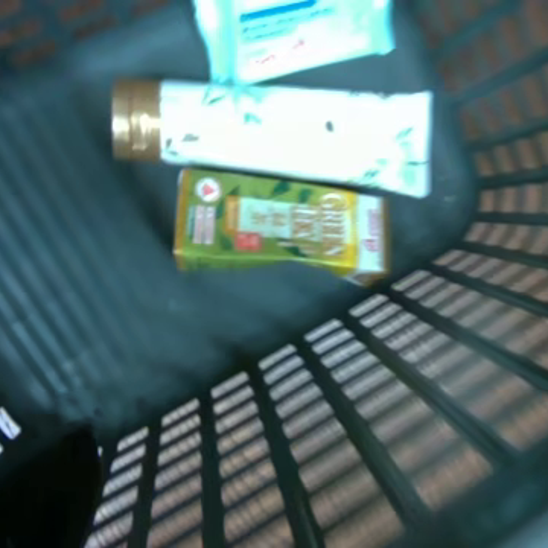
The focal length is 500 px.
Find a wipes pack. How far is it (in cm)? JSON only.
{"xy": [294, 31], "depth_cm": 31.3}
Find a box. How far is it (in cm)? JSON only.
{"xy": [279, 226], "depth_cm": 31.4}
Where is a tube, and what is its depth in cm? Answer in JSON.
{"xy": [294, 124], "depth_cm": 32.2}
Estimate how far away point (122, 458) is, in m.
0.30
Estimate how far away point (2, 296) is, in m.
0.31
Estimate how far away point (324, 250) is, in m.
0.32
